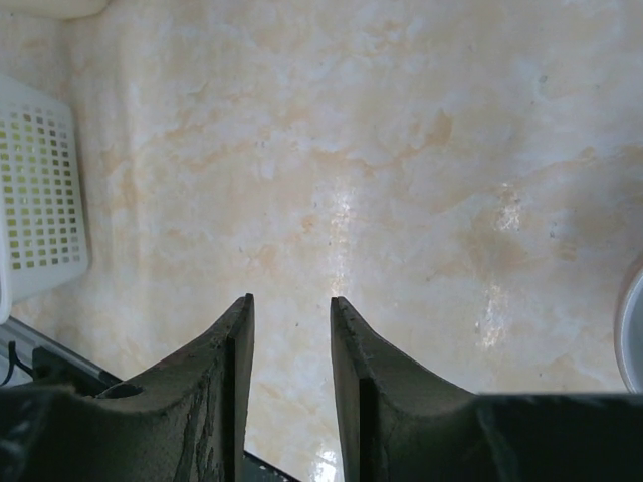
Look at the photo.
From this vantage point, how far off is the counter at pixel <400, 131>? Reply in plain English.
It's about 27.8 cm away.

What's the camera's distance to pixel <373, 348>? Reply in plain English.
Pixel <373, 348> sits about 9.7 cm away.

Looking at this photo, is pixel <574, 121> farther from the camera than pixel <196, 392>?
yes

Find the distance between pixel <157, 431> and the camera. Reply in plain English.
Roughly 4.7 cm.

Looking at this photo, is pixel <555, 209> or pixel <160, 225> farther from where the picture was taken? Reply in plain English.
pixel <160, 225>

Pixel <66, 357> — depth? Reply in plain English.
Its depth is about 53.6 cm.

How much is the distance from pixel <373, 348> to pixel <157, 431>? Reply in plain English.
Just about 5.8 cm.

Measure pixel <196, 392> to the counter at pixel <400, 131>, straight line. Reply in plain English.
~23.9 cm

